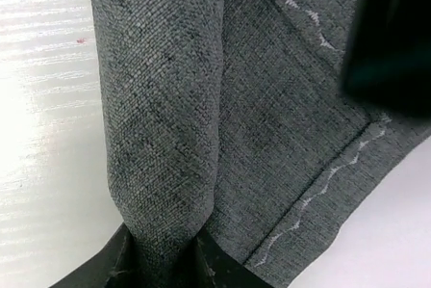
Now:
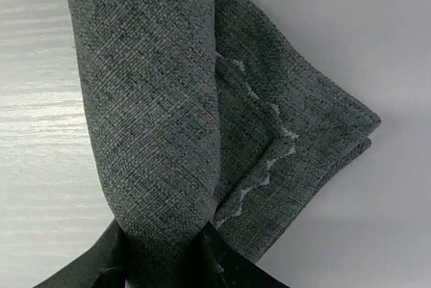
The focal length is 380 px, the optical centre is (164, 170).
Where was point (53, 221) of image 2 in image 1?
[60, 236]
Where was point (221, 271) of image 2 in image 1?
on the gripper
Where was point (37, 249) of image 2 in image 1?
[42, 271]
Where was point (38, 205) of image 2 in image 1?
[42, 221]
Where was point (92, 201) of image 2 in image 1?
[104, 208]
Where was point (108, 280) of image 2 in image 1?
on the gripper
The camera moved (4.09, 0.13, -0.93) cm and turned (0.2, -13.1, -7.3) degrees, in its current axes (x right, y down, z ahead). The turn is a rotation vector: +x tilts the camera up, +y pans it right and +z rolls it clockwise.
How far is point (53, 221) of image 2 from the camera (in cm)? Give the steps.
Same point in image 1: (60, 236)
Lens distortion: small
With the camera's turn undone = (60, 236) rotated by (-0.2, 13.1, 7.3) degrees = (142, 227)
Shift in x = 142 - 53 = 89 px
Pixels from centre = 142 - 164 = -22 px
Depth = (focal length * move right - pixels from centre * move ahead) / shift = (380 * 4.09 - (-22) * (-0.93)) / 89 = (1554.2 - 20.46) / 89 = 1533.74 / 89 = 17.2 cm
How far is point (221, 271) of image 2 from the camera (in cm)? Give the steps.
Same point in image 1: it moves with the camera, so can't triangulate
Estimated depth ≈ 9.4 cm
